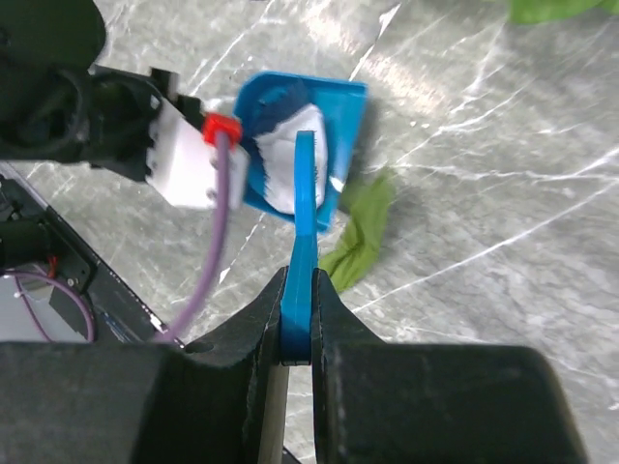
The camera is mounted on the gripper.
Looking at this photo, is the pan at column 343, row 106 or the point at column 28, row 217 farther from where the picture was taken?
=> the point at column 28, row 217
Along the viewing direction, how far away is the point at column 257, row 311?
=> ~9.7 cm
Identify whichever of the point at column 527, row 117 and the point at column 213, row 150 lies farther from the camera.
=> the point at column 527, row 117
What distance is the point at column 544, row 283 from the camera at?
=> ~30.6 cm
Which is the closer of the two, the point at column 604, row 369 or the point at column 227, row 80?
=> the point at column 604, row 369
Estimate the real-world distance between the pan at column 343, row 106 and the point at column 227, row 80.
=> ~13.6 cm
